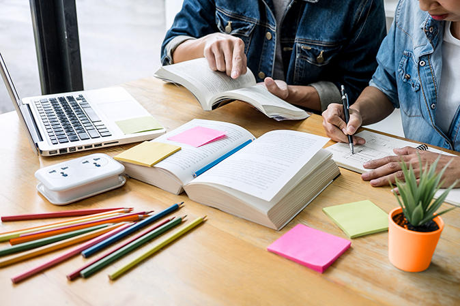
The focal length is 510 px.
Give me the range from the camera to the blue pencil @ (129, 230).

27.0 inches

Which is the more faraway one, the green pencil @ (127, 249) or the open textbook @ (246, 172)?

The open textbook

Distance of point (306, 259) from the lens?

25.6 inches

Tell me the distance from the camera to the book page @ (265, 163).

31.0 inches

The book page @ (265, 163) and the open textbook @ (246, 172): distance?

1.6 inches

